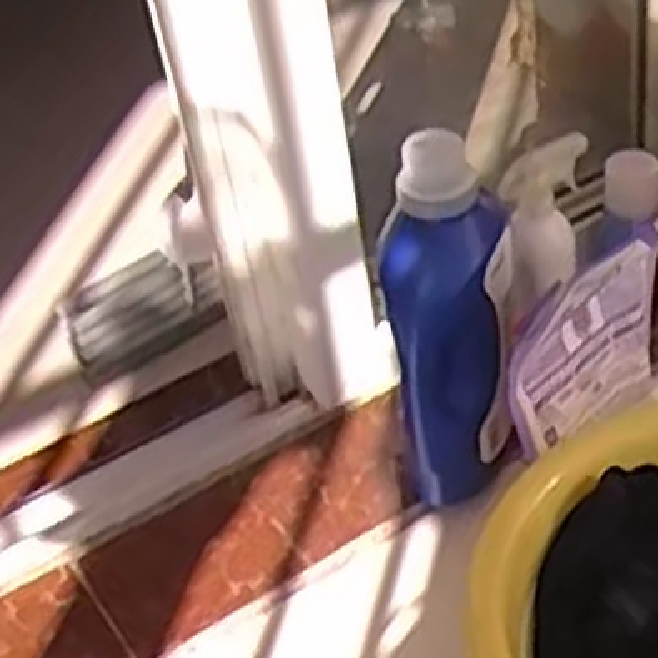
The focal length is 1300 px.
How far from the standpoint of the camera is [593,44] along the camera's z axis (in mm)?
1384

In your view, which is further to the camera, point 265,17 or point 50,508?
point 50,508

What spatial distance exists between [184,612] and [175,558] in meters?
0.06

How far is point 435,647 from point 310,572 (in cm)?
12.7

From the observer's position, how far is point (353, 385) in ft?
3.93

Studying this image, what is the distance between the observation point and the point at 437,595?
1077mm

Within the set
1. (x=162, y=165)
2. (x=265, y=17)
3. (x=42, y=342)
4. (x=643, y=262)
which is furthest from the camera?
(x=162, y=165)

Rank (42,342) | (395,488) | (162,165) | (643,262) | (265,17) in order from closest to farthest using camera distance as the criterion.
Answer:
(265,17)
(643,262)
(395,488)
(42,342)
(162,165)

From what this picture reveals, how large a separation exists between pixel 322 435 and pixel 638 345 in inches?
11.88

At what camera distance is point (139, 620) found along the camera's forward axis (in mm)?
1084

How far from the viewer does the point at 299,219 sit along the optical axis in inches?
41.71

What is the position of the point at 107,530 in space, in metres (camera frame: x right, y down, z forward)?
(-0.192, 0.176, 1.155)

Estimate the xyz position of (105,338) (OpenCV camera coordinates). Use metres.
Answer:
(-0.209, 0.009, 1.246)

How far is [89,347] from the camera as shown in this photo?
1237 mm

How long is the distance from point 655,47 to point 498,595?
1.955ft

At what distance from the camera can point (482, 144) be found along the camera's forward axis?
1545 millimetres

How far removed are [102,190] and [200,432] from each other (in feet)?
1.34

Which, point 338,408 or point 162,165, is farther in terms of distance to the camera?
point 162,165

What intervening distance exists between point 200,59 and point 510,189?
295 mm

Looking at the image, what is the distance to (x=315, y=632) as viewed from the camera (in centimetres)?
106.1

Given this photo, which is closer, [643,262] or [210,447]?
[643,262]

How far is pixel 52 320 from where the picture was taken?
132.6 centimetres

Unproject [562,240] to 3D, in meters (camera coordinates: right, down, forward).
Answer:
(0.208, -0.079, 1.145)
